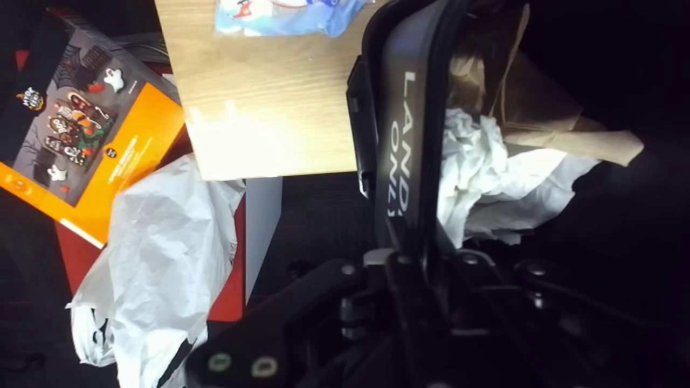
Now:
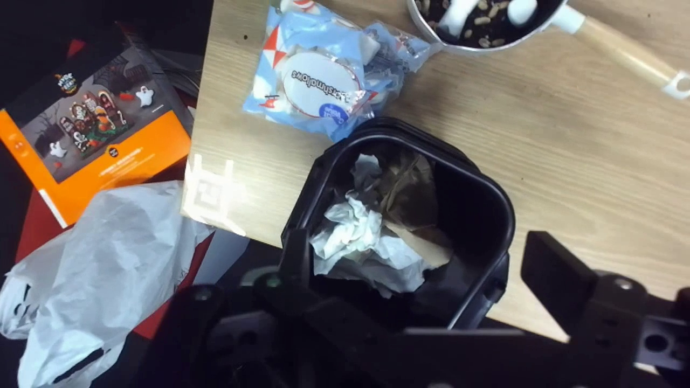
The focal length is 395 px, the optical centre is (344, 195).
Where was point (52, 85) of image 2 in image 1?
[19, 108]
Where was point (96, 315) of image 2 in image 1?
[168, 310]
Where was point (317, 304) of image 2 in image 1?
on the gripper
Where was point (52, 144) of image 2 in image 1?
[49, 170]
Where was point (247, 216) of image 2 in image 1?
[273, 154]
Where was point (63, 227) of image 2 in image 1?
[100, 248]
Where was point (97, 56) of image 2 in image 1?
[46, 56]
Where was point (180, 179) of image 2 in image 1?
[188, 152]
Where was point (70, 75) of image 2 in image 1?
[31, 90]
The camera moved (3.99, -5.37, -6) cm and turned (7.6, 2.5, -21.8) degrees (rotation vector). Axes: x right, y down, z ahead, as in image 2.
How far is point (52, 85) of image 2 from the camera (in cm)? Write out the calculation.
Same point in image 1: (19, 108)
Lens distortion: small
With the camera's turn undone = (19, 108) rotated by (-7.6, -2.5, 21.8) degrees = (50, 42)
Disparity in y = 42 − 85 = -43 px
Pixels from centre = 42 − 195 = -153 px
Depth = (focal length × move down − pixels from centre × move ahead) ÷ disparity = (395 × (-5.37) − (-153) × (-6)) ÷ (-43) = (-2121.15 − 918) ÷ (-43) = -3039.15 ÷ (-43) = 70.7 cm
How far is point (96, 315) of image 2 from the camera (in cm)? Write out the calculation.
Same point in image 1: (168, 310)
Lens distortion: small
With the camera's turn undone = (168, 310) rotated by (-7.6, -2.5, 21.8) degrees = (98, 288)
Disparity in y = 288 − 315 = -27 px
Pixels from centre = 288 − 195 = 93 px
Depth = (focal length × move down − pixels from centre × move ahead) ÷ disparity = (395 × (-5.37) − 93 × (-6)) ÷ (-27) = (-2121.15 − (-558)) ÷ (-27) = -1563.15 ÷ (-27) = 57.9 cm
